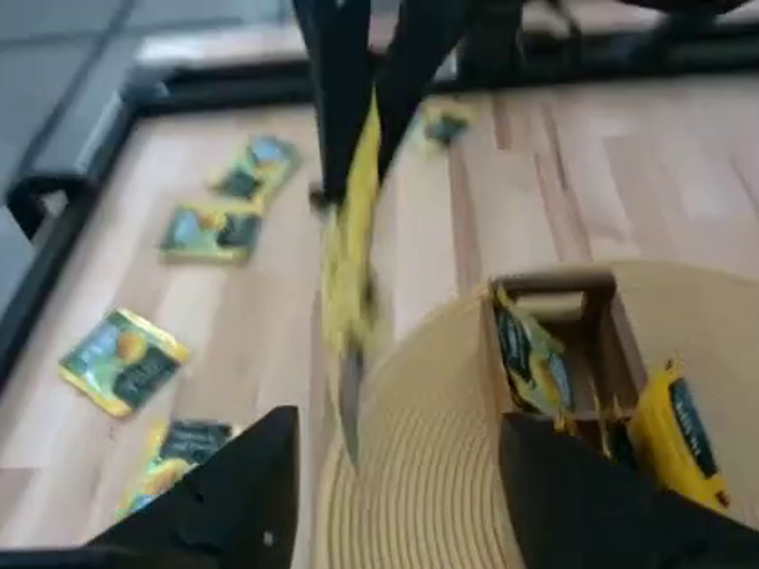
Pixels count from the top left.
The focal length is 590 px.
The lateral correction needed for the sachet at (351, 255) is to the left.
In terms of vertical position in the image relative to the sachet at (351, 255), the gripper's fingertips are further down.
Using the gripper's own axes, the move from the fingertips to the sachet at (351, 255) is 1.1 cm to the left, 2.8 cm up and 2.6 cm forward.
